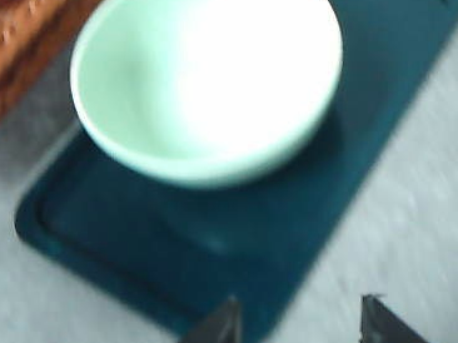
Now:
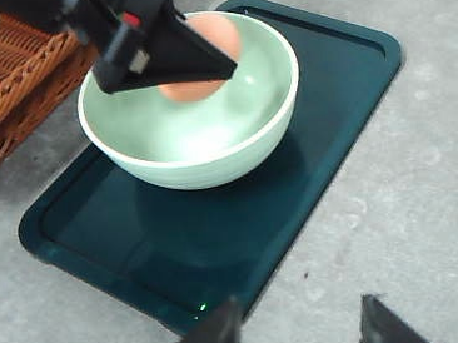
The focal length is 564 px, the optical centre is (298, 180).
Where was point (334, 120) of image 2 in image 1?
[380, 89]
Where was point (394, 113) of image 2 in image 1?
[453, 79]
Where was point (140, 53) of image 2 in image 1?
moved
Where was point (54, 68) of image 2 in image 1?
[43, 23]
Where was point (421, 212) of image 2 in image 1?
out of view
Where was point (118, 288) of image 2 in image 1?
[128, 296]
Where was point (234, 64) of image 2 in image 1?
moved
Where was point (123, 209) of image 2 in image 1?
[132, 196]
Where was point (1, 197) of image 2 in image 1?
out of view
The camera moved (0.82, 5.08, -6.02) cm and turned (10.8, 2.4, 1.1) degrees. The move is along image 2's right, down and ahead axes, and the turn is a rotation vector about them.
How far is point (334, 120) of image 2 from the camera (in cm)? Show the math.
In image 1: (380, 89)
Lens distortion: small
Without the rotation = (380, 89) rotated by (-10.8, -2.4, -1.1) degrees = (354, 195)
Parallax in y = 195 − 120 = 75 px
Pixels from centre = 195 − 180 = 15 px
Depth = (focal length × move down − pixels from centre × move ahead) ÷ parallax = (564 × 5.08 − 15 × (-6.02)) ÷ 75 = (2865.12 − (-90.3)) ÷ 75 = 2955.42 ÷ 75 = 39.4 cm
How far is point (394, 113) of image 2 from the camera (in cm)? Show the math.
In image 1: (453, 79)
Lens distortion: small
Without the rotation = (453, 79) rotated by (-10.8, -2.4, -1.1) degrees = (425, 184)
Parallax in y = 184 − 113 = 71 px
Pixels from centre = 184 − 180 = 4 px
Depth = (focal length × move down − pixels from centre × move ahead) ÷ parallax = (564 × 5.08 − 4 × (-6.02)) ÷ 71 = (2865.12 − (-24.08)) ÷ 71 = 2889.2 ÷ 71 = 40.7 cm
